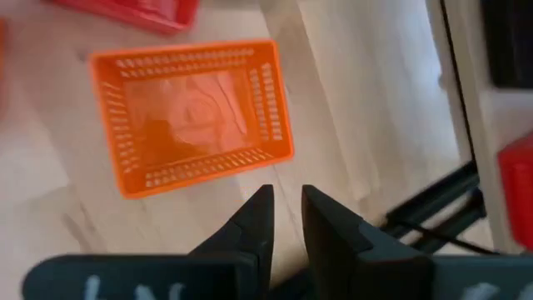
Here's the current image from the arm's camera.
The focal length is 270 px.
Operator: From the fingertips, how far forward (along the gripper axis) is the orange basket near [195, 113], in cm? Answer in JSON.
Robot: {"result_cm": 18.9}
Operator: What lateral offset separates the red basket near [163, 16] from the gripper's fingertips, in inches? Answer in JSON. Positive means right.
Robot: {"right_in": -4.5}
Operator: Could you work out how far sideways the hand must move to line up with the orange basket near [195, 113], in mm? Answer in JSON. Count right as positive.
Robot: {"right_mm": -86}
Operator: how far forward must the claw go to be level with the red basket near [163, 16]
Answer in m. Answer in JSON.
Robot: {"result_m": 0.206}
